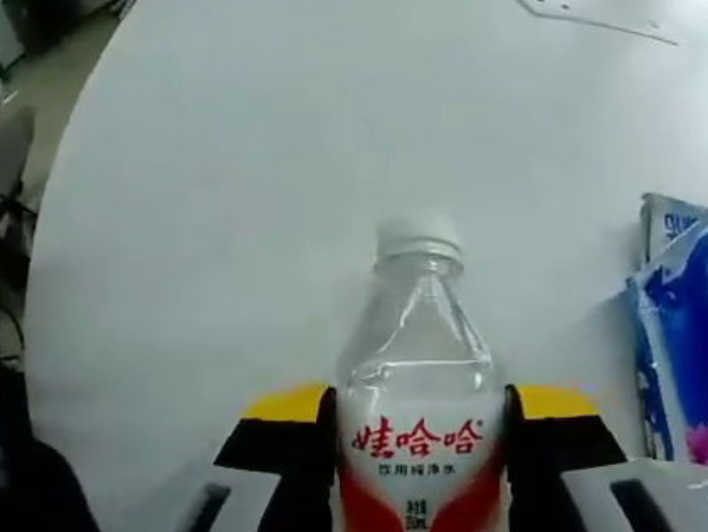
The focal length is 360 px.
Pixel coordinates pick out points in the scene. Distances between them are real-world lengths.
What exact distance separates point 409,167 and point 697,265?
165 mm

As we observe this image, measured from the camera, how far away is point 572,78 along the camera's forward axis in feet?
0.71

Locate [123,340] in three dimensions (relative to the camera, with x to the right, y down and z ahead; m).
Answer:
(-0.121, 0.041, 0.153)

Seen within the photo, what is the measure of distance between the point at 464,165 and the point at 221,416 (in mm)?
177

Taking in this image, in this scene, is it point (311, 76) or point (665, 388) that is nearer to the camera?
point (665, 388)

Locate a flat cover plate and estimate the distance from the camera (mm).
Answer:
[592, 14], 269 mm

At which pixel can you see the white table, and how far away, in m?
(293, 85), 0.211 m

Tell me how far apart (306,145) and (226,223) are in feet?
0.20

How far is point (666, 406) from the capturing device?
110mm

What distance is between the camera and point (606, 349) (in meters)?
0.14

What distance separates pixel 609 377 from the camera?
13.6cm

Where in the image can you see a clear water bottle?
(419, 423)

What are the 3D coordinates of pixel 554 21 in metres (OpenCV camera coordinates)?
(0.193, -0.248, 0.253)

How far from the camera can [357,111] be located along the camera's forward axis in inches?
7.87

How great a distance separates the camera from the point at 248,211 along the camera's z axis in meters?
0.18

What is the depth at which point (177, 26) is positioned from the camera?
10.13 inches

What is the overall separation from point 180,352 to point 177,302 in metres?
0.03

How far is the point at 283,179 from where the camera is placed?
18.3 cm

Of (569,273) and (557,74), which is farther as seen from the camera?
(557,74)

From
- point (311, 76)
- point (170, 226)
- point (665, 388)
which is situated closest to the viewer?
point (665, 388)
